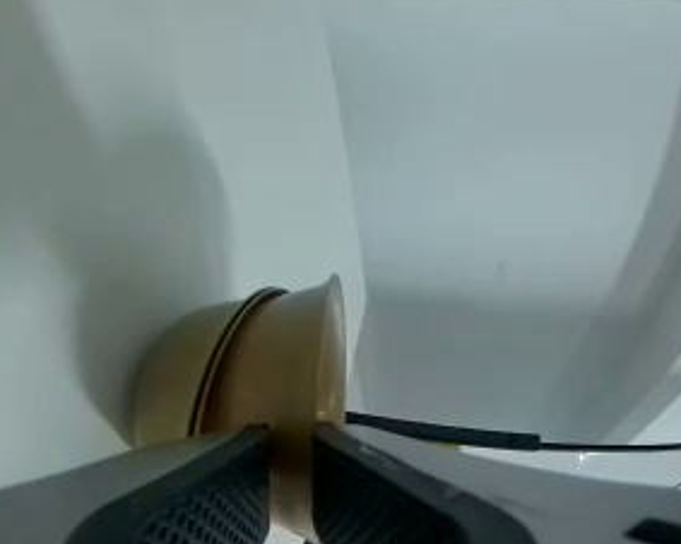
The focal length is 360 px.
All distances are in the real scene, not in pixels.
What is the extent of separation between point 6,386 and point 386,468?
0.370 feet

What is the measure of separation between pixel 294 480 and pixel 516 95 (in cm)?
63.0

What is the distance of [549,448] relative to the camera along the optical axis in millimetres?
706

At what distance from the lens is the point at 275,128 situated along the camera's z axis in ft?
0.847

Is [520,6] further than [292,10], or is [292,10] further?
[520,6]

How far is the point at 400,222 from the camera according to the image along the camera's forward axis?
76.1 centimetres

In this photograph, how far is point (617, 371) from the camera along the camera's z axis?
3.133 feet

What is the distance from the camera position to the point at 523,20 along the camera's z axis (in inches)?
17.02

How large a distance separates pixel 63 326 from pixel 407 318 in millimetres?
915

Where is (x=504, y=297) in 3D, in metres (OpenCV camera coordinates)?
(0.391, 0.062, 0.851)

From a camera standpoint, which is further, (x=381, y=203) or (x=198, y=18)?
(x=381, y=203)

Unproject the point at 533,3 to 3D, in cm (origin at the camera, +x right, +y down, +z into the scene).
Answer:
(20.9, -27.2, 30.7)

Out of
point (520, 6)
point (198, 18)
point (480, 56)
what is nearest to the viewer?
point (198, 18)

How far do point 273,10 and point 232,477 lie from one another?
0.296 meters

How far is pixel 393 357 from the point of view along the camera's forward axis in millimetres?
1116

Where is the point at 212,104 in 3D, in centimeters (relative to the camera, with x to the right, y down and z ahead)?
(-6.8, -9.2, 17.8)

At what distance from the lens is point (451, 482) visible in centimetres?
7.5

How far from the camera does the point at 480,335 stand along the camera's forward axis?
3.155 feet

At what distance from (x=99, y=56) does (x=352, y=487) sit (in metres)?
0.165

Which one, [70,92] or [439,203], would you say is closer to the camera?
[70,92]

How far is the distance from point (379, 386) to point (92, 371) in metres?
1.227

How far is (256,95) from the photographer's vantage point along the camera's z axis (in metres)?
0.224

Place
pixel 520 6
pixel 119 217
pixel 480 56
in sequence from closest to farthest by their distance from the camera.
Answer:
1. pixel 119 217
2. pixel 520 6
3. pixel 480 56
